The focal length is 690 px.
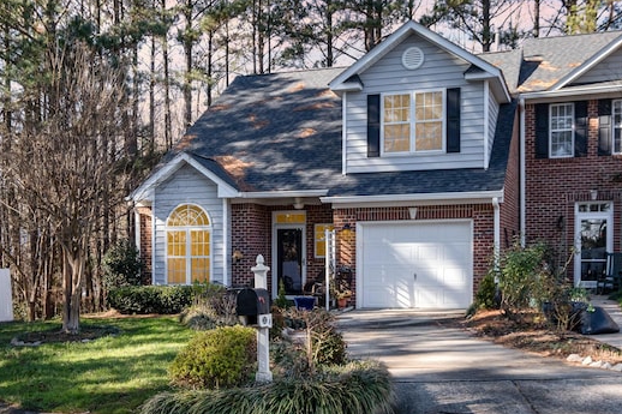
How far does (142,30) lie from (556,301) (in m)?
16.0

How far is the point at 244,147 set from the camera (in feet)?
65.7

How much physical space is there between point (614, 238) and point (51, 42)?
16.0 meters

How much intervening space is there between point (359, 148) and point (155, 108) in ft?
45.5

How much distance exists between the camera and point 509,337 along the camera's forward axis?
457 inches

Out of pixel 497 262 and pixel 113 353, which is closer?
pixel 113 353

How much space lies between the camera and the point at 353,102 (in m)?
17.7

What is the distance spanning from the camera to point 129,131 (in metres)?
14.7

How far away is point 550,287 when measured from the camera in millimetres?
12049

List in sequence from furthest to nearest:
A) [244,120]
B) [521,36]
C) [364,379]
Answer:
[521,36]
[244,120]
[364,379]

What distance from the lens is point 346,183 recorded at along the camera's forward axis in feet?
56.9

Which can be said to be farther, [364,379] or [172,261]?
[172,261]

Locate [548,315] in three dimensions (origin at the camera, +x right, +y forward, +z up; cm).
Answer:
(412, 1203, -188)

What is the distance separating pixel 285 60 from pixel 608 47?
648 inches

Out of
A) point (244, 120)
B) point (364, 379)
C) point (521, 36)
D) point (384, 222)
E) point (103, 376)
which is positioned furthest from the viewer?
point (521, 36)

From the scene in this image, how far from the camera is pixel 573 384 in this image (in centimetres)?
827

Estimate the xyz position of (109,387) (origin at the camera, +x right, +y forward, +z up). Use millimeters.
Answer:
(-2487, 8414, -2226)

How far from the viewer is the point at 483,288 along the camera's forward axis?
14.7 metres

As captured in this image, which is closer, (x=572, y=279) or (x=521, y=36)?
(x=572, y=279)

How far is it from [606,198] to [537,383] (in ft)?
38.1

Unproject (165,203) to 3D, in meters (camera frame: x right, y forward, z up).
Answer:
(-3.89, 18.18, 0.10)

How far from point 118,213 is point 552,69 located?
15309mm

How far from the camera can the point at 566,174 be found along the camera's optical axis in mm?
18859
